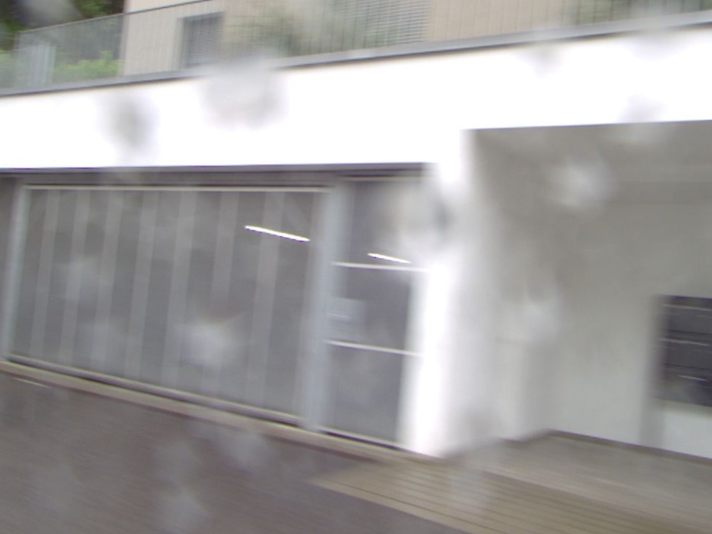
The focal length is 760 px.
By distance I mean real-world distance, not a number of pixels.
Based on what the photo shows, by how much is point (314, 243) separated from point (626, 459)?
3.58 metres

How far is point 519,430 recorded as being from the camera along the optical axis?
7.26m

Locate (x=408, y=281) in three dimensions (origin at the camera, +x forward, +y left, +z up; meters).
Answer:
(6.53, -0.45, -0.12)

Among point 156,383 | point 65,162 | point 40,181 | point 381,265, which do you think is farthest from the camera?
point 40,181

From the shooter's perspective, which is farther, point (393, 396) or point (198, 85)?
point (198, 85)

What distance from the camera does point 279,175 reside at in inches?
294

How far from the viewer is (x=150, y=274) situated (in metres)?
8.32

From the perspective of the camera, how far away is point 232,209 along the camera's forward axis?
7.78 m

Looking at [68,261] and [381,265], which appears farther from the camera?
[68,261]

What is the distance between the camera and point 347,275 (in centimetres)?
690

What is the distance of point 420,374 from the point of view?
6.10m

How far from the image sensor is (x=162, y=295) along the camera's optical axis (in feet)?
26.7

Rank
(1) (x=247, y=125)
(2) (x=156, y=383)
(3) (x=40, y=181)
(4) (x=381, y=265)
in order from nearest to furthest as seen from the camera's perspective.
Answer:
(4) (x=381, y=265), (1) (x=247, y=125), (2) (x=156, y=383), (3) (x=40, y=181)

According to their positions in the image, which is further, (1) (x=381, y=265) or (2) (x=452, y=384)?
(1) (x=381, y=265)

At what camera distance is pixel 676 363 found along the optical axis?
7391mm

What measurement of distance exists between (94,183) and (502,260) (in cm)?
501

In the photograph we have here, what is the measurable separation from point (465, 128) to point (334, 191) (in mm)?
1511

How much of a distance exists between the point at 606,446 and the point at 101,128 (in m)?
6.40

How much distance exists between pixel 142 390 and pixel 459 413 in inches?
147

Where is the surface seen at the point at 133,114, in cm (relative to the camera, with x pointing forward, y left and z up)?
(827, 243, 160)

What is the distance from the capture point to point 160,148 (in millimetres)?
8022

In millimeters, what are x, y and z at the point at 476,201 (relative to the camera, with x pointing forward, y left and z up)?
(6336, -991, 521)

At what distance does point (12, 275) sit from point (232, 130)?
414cm
